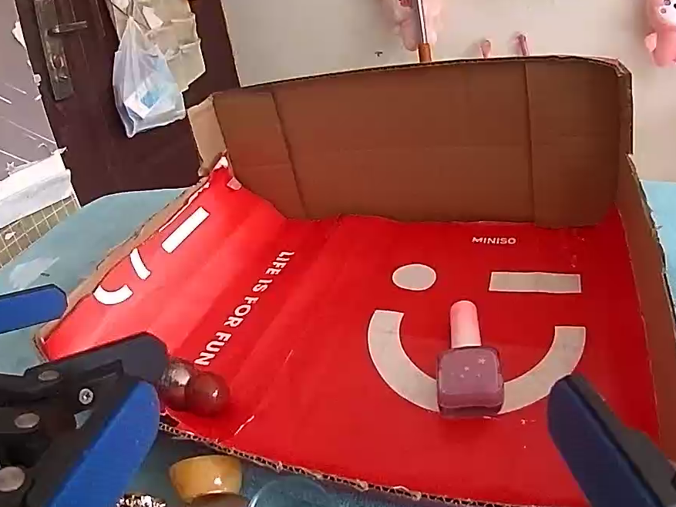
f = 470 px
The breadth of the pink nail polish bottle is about 32 millimeters.
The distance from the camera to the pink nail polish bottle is 231 millimeters.
